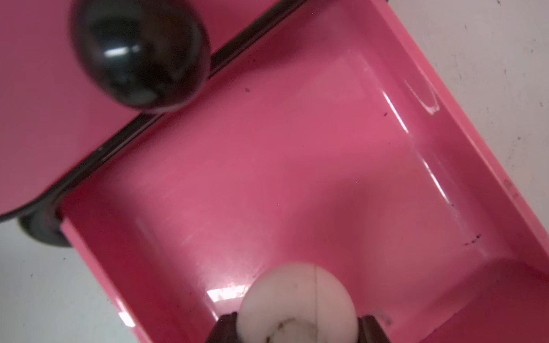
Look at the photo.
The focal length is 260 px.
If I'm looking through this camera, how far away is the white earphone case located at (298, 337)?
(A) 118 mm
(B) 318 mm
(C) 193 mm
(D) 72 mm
(D)
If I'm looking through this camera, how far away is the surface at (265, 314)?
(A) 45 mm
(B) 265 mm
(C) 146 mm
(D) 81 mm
(D)
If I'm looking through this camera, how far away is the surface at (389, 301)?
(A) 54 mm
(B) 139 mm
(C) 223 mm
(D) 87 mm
(B)
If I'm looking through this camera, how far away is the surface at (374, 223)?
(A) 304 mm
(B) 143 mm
(B)
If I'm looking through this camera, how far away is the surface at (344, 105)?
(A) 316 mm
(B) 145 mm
(B)
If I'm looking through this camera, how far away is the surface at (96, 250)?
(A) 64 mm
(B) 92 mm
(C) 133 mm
(C)
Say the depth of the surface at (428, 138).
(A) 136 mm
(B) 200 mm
(A)
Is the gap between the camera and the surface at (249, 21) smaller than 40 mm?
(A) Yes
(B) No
(B)
